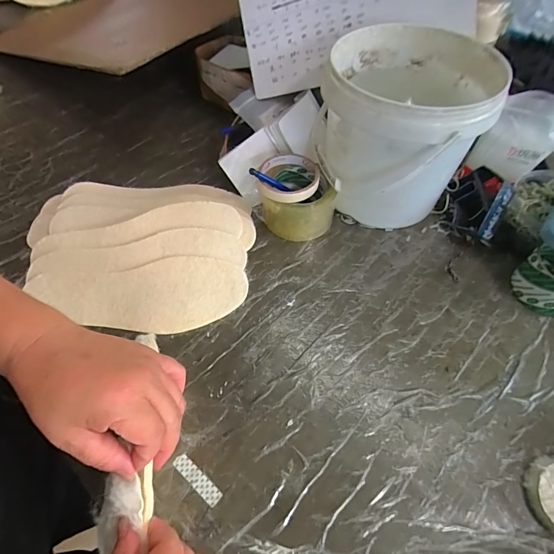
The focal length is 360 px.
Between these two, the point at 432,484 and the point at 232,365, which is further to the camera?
the point at 232,365

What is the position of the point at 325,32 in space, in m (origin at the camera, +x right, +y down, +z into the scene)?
(0.073, -0.366, 0.536)

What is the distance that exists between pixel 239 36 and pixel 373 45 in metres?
0.32

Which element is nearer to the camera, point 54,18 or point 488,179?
point 488,179

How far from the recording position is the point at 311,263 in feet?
1.64

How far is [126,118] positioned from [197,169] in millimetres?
216

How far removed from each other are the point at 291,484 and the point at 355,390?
11.7cm

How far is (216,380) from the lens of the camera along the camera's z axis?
1.331 feet

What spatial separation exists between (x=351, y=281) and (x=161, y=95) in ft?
1.98

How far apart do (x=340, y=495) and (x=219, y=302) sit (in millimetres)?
246

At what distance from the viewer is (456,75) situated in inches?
19.15

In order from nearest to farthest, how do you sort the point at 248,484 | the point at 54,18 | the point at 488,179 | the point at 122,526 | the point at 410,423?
the point at 122,526 < the point at 248,484 < the point at 410,423 < the point at 488,179 < the point at 54,18

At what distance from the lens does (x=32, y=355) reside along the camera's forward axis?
0.783 ft

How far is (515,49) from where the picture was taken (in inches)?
32.05

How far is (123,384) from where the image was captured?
23.9 centimetres

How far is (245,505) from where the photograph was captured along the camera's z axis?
0.34 m

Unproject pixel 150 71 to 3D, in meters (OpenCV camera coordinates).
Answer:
(-0.265, -0.430, 0.748)

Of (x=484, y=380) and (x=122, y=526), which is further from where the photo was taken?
(x=484, y=380)

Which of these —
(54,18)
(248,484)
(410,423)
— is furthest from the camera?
(54,18)

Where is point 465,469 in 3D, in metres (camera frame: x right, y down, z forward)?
(0.187, 0.191, 0.355)

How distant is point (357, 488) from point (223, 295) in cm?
25.5

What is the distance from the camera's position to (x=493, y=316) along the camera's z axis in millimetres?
453

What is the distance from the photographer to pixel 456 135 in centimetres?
38.4
